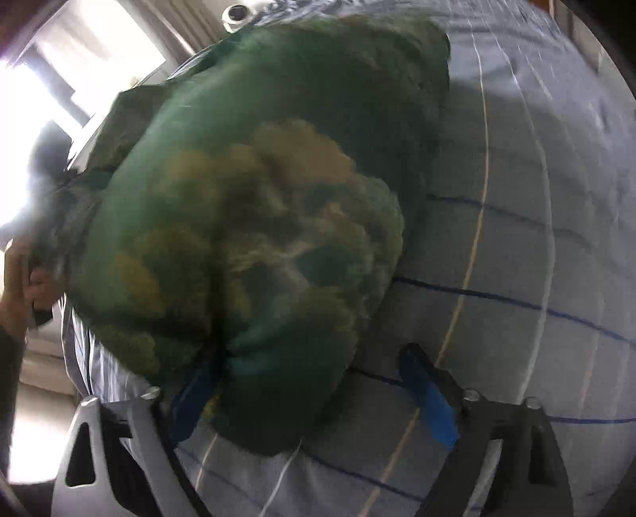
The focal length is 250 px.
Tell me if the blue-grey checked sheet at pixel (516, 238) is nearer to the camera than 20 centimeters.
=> yes
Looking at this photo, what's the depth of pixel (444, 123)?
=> Estimated at 13.8 centimeters.
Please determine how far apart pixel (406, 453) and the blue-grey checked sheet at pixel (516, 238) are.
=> Best guess: 12.0 centimeters.
